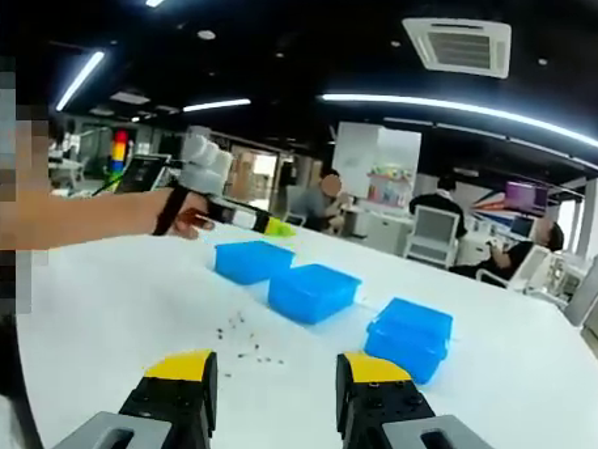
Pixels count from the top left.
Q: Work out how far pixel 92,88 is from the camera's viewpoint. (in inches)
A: 142.1 inches
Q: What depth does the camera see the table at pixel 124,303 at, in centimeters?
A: 34.7 centimeters
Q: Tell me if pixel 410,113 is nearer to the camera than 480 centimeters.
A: yes
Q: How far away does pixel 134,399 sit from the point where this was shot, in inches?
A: 2.5 inches
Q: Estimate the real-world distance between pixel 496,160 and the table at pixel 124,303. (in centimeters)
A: 534.3 centimeters
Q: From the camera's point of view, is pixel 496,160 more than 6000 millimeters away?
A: no
